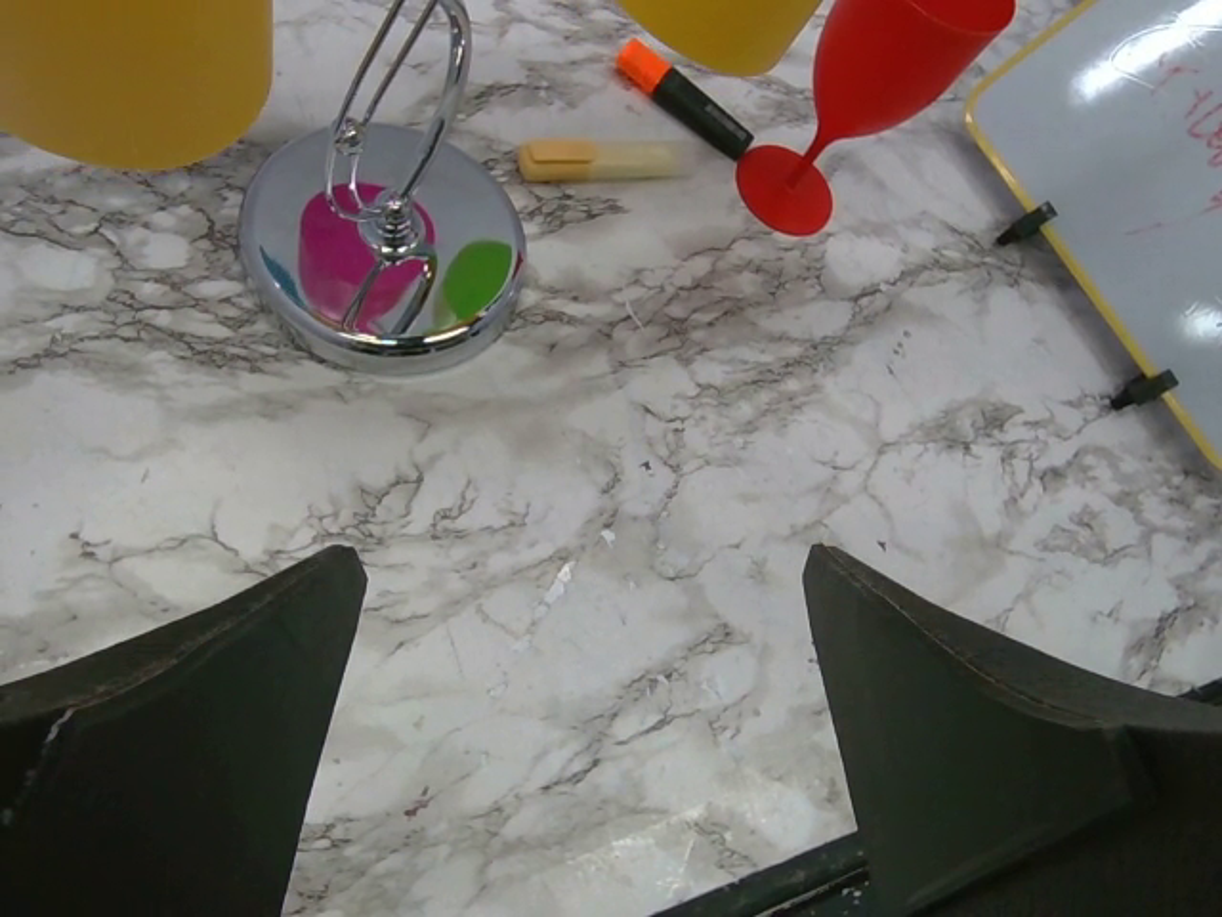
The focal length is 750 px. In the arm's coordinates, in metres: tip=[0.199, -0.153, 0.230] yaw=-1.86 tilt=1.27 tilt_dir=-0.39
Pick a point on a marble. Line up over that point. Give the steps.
Marble: pixel (583, 726)
Spot straight below the gripper: (452, 677)
Gap right in the picture ≈ 0.064 m
Gap up in the picture ≈ -0.021 m
Picture right, in the arm's axes = (cos(yaw), sin(yaw)) = (cos(-1.86), sin(-1.86)) = (-0.285, -0.958)
Picture up, in the arm's axes = (-sin(yaw), cos(yaw)) = (0.958, -0.285)
Move = gap right · picture right + gap up · picture up = 0.064 · (-0.285, -0.958) + (-0.021) · (0.958, -0.285) = (-0.038, -0.055) m
New position = tip + move = (0.199, -0.153) + (-0.038, -0.055) = (0.161, -0.208) m
Distance to move = √((-0.038)² + (-0.055)²) = 0.067 m
Lined up already (within 0.02 m)? 0.067 ≥ 0.02, so no
